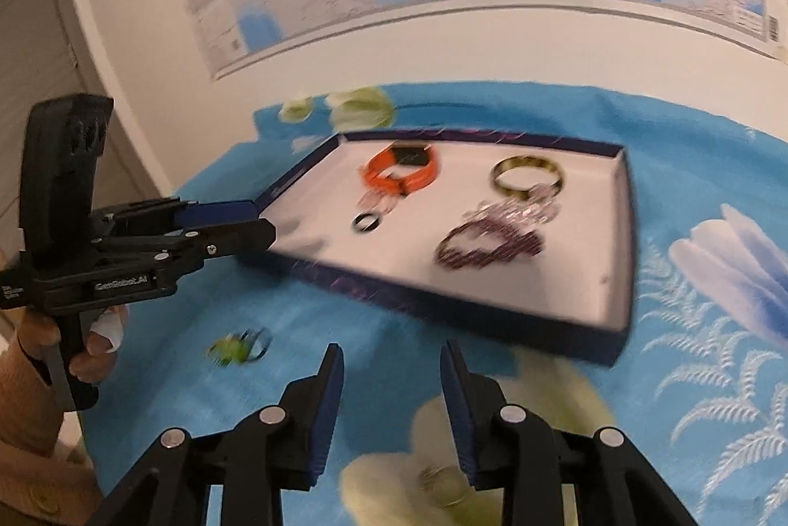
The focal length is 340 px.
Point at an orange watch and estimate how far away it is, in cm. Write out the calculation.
Pixel: (402, 153)
Opposite edges: (366, 184), (435, 153)
Size in the image = sqrt((435 - 366)**2 + (184 - 153)**2) = 76 px
Real size ~ 6.8 cm
Depth = focal length * real size / size in the image = 340 * 6.8 / 76 = 30.4 cm
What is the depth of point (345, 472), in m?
0.136
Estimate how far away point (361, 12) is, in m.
0.350
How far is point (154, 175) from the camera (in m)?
1.097
